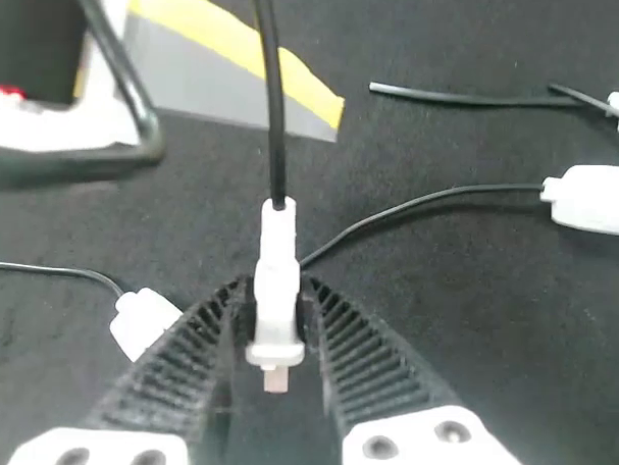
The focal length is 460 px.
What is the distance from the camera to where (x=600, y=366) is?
8.16 inches

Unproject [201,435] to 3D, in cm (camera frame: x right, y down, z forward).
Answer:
(-1.8, 3.4, 7.8)

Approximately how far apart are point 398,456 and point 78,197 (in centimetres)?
26.2

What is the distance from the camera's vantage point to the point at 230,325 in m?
0.108

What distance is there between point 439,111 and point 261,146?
4.13 inches

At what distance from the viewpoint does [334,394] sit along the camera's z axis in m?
0.088

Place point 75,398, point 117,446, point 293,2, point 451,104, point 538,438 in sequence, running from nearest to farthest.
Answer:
1. point 117,446
2. point 538,438
3. point 75,398
4. point 451,104
5. point 293,2

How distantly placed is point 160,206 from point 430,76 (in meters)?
0.177

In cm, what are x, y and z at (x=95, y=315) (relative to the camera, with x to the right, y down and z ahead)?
(-11.5, 4.4, 25.0)

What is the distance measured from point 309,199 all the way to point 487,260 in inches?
3.84

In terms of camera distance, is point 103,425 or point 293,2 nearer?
point 103,425

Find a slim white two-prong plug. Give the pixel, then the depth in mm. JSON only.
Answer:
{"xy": [274, 292], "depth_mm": 121}

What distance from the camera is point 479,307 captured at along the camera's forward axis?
0.224 metres

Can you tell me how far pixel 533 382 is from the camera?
0.208m

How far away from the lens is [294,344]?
12.2 centimetres

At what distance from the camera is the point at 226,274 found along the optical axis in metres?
0.247

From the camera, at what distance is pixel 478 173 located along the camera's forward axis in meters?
0.249

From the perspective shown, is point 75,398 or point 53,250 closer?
point 75,398
